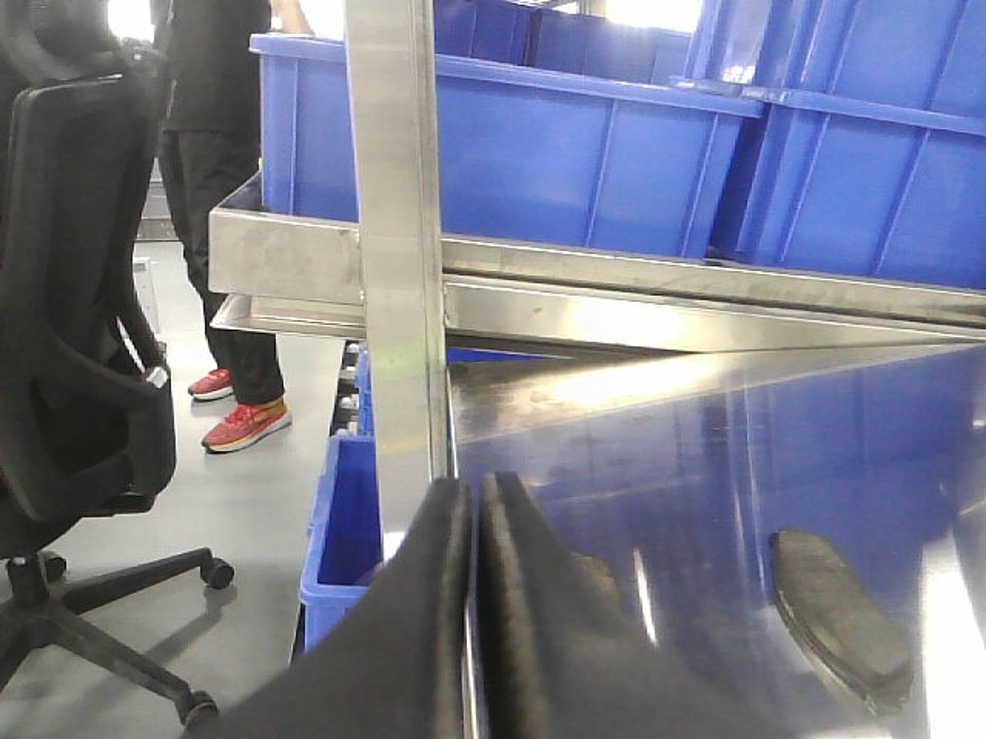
The true width of the red sneaker at <248, 424> is 0.11 m.
The distance from the camera to the red sneaker at <248, 424> is 2.08 m.
